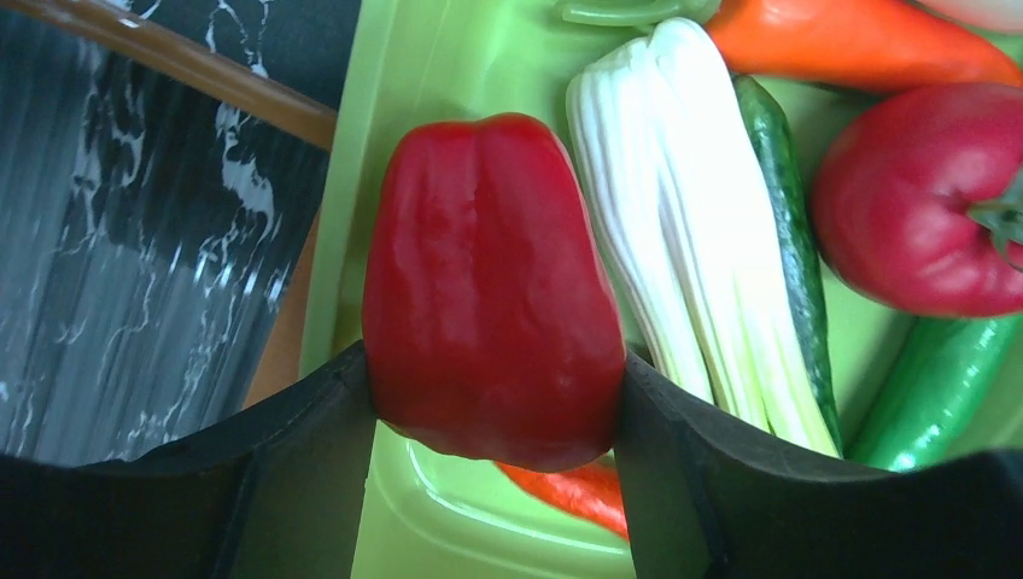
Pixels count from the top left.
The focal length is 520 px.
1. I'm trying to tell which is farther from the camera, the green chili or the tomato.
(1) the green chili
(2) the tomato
(1) the green chili
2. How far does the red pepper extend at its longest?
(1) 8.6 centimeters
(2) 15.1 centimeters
(1) 8.6 centimeters
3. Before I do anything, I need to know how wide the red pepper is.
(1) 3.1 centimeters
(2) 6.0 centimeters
(2) 6.0 centimeters
